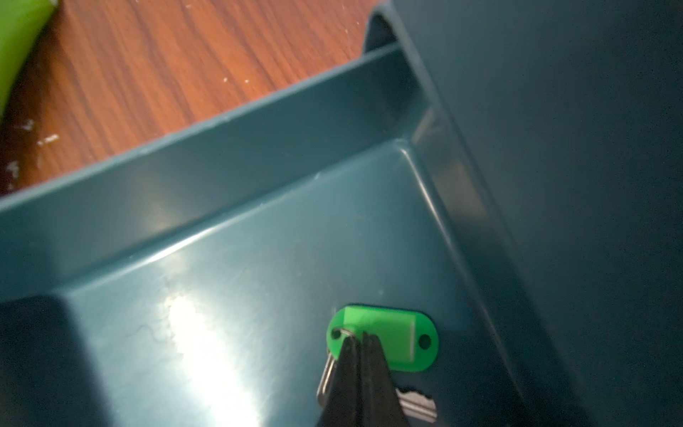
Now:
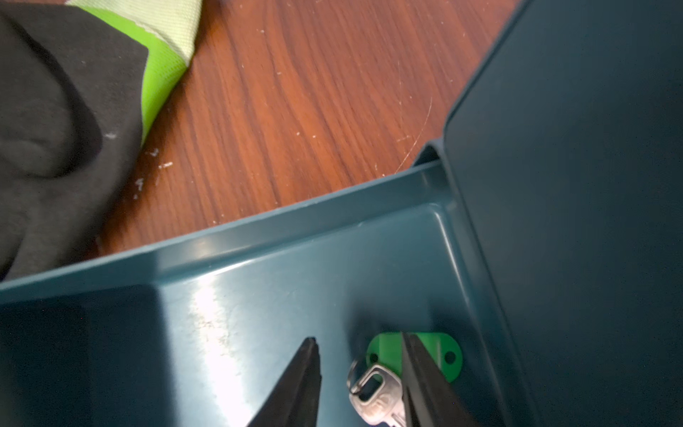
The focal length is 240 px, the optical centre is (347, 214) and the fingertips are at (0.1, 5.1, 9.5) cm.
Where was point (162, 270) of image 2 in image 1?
[65, 270]
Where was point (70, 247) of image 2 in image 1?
out of view
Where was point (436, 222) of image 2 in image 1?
[405, 162]
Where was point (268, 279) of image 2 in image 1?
[212, 260]
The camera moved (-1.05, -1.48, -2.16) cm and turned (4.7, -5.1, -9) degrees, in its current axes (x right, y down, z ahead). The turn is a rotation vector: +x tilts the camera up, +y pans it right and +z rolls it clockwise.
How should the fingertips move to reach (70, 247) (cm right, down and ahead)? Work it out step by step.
Match in image 1: out of view, so can't triangulate
Depth by eye ≈ 11.8 cm
Right of the camera = (x - centre x) · depth / focal length = (70 - 347) · 11.8 / 240 = -13.6 cm
Down from the camera = (y - centre y) · depth / focal length = (247 - 214) · 11.8 / 240 = 1.6 cm
Offset = (right, down, depth) - fingertips = (-13.6, 1.6, 11.8) - (0.1, 5.1, 9.5) = (-13.7, -3.5, 2.3) cm
Between the fingers? no
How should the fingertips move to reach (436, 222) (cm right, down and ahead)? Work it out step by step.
Match in image 1: (405, 162)
Lens distortion: small, but non-square pixels can throw off triangulation
Depth by eye ≈ 15.1 cm
Right of the camera = (x - centre x) · depth / focal length = (436 - 347) · 15.1 / 240 = 5.6 cm
Down from the camera = (y - centre y) · depth / focal length = (222 - 214) · 15.1 / 240 = 0.5 cm
Offset = (right, down, depth) - fingertips = (5.6, 0.5, 15.1) - (0.1, 5.1, 9.5) = (5.5, -4.6, 5.6) cm
Between the fingers? no
